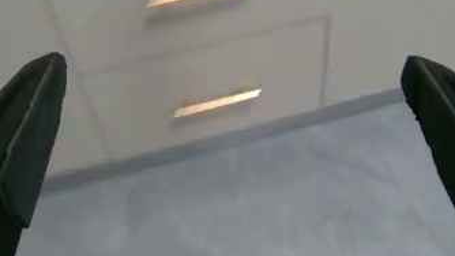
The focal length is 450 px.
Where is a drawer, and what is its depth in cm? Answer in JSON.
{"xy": [266, 66], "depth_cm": 78.7}
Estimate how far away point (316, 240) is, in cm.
76.8
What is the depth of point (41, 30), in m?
0.633
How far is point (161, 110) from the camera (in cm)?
79.8
